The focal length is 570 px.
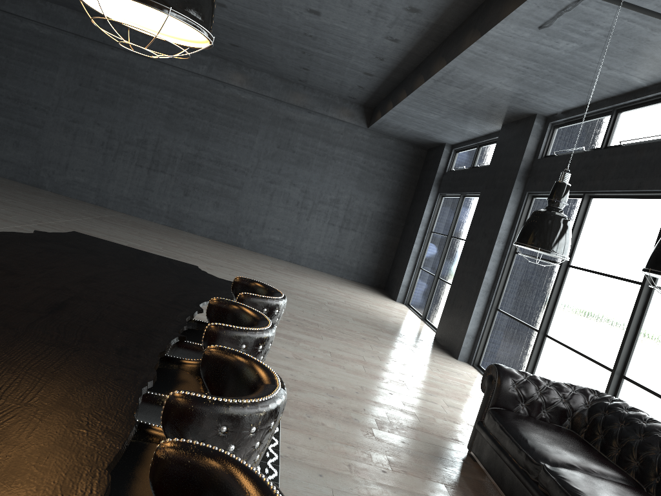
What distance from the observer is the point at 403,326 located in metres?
10.1

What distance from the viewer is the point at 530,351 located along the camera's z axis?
709 cm

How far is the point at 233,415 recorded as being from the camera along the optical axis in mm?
1338

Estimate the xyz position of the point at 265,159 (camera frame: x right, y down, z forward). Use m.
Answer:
(-1.63, -2.09, 14.41)

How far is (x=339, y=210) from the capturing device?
14664 mm

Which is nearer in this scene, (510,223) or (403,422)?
(403,422)

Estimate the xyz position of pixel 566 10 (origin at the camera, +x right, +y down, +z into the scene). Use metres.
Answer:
(2.02, -1.99, 4.90)

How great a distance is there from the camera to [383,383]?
605 cm

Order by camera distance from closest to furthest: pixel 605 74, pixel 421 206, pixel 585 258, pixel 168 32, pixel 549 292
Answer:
1. pixel 168 32
2. pixel 605 74
3. pixel 585 258
4. pixel 549 292
5. pixel 421 206

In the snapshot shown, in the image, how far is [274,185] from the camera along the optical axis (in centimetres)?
1448

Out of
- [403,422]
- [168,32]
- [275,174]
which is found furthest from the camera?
[275,174]

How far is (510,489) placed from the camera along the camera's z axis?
155 inches

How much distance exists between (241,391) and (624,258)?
5.24 m

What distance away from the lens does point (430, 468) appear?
13.8 ft

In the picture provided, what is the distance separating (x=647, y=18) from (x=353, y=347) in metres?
4.73

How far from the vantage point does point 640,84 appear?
604cm

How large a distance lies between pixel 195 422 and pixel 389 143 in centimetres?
1375

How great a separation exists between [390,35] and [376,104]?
5241 mm

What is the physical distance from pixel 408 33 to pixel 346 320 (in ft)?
14.4

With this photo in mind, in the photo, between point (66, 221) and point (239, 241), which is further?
point (239, 241)

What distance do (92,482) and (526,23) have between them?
5.48 metres

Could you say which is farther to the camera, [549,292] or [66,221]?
[66,221]

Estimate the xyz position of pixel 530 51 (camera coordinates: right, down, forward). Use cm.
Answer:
(212, -202, 608)
